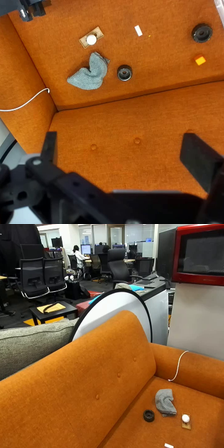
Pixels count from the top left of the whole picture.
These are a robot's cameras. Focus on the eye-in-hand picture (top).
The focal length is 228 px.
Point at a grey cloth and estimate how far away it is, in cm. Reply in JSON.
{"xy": [91, 72], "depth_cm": 91.5}
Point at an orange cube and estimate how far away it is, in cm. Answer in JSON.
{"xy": [200, 59], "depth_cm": 84.8}
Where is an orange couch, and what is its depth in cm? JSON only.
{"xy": [128, 167], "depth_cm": 82.5}
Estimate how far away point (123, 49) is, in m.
0.905
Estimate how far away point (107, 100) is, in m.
1.057
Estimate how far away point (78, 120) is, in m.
1.024
